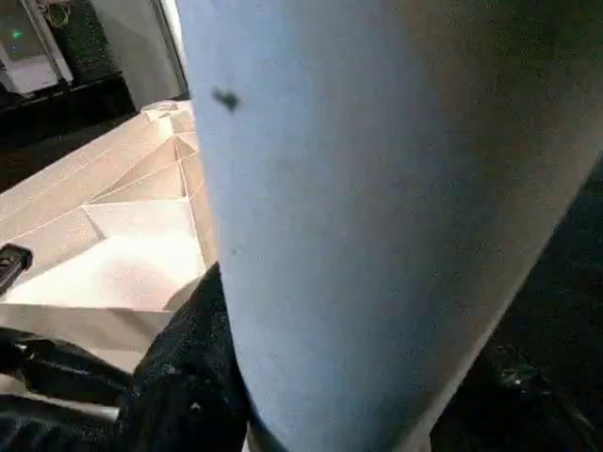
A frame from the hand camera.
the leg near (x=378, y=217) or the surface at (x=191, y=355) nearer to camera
leg near (x=378, y=217)
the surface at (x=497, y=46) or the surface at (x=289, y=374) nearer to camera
surface at (x=497, y=46)
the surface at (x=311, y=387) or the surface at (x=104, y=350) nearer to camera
surface at (x=311, y=387)
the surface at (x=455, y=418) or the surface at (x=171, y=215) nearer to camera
surface at (x=455, y=418)
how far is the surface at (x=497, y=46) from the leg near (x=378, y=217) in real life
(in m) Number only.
0.021
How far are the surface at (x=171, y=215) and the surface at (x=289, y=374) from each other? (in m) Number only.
0.260
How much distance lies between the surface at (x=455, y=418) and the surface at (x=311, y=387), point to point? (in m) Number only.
0.034
